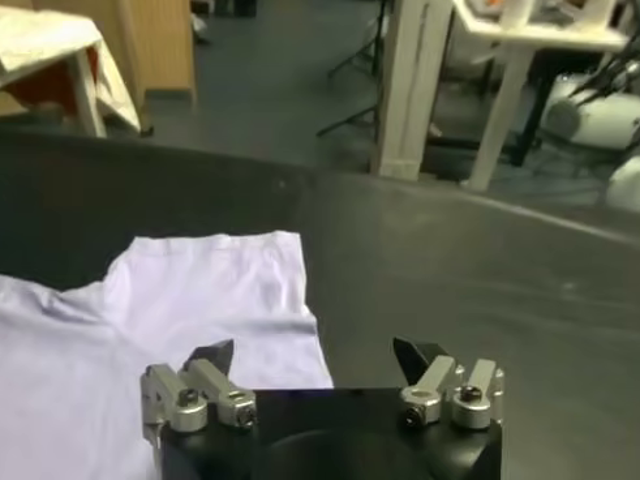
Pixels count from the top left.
The camera sees the spot at (284,89) at a depth of 296 centimeters.
Relative to the camera, the spot at (239,193) sits at a depth of 46 centimeters.
The estimated distance from the spot at (284,89) to the spot at (202,298) is 284 centimeters.
Measured from the camera, the spot at (269,95) is 286 centimeters away.
